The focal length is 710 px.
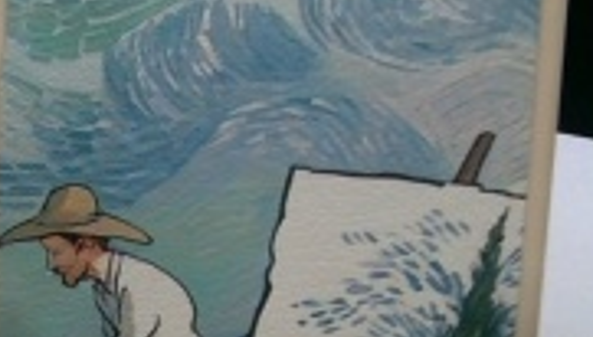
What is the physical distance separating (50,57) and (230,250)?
0.098 feet

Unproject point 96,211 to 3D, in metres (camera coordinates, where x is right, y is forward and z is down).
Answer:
(-0.023, 0.079, 0.005)

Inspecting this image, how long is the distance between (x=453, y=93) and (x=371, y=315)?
2.7 centimetres

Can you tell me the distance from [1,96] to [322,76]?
0.037 m

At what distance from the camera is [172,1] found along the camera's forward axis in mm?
80

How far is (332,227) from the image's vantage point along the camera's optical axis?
0.083 meters

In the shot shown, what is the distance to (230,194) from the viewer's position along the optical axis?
0.266ft

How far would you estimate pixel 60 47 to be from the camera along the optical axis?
7.9cm

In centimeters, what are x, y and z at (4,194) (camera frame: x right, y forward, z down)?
(-3.3, 7.8, 0.3)

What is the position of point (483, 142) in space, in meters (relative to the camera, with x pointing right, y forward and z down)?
(0.021, 0.086, -0.003)

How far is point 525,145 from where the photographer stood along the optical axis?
0.284 feet

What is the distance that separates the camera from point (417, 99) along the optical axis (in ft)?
0.277

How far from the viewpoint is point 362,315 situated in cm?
8.4

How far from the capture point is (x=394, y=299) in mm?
84

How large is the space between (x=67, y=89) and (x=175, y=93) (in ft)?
0.040

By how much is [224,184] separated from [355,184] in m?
0.015

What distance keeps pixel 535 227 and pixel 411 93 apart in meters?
0.022

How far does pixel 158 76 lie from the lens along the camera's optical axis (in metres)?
0.080
